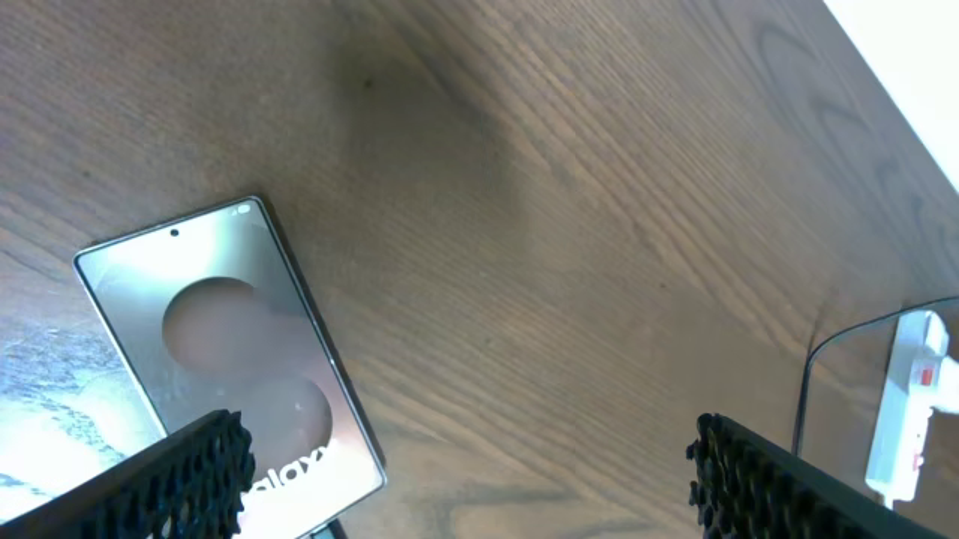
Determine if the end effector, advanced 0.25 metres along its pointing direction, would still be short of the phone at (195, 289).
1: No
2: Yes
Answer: 1
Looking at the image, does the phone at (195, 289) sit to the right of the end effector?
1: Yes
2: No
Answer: 2
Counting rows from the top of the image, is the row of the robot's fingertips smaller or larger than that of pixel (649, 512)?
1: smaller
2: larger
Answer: 1
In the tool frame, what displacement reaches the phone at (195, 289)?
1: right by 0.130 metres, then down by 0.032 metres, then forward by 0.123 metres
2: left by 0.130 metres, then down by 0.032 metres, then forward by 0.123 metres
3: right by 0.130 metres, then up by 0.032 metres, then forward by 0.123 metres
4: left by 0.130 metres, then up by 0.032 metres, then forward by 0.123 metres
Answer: 2
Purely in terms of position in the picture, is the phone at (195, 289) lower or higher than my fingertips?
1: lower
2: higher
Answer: 2
